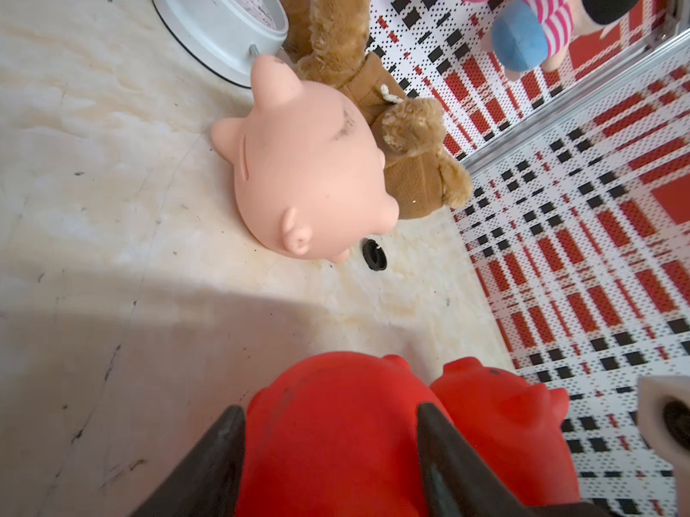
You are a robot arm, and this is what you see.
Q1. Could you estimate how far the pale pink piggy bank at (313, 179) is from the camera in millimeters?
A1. about 161 mm

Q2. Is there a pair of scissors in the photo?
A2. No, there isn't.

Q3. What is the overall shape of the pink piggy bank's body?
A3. Rounded, like a ball

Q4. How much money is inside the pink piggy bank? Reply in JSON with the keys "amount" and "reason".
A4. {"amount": null, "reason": "The photo can't show what is inside the piggy bank."}

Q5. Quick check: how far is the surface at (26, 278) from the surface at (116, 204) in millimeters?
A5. about 52 mm

